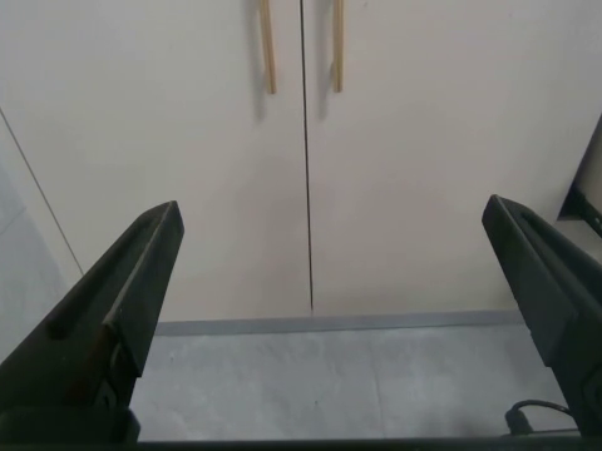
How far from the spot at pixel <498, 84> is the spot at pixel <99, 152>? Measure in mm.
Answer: 552 mm
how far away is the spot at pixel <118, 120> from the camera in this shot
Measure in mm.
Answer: 555 mm
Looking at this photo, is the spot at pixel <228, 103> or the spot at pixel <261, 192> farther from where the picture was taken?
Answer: The spot at pixel <261, 192>
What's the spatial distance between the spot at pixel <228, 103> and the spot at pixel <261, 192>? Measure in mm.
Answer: 145 mm
